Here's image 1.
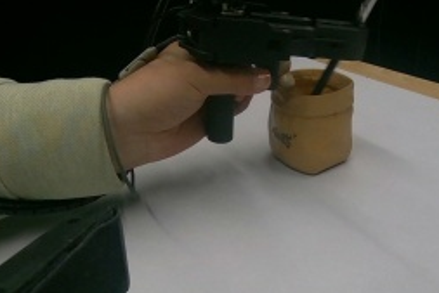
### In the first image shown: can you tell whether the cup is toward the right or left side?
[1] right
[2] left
[1] right

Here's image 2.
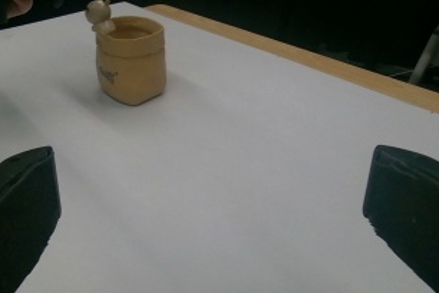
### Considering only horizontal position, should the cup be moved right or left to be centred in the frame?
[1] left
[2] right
[2] right

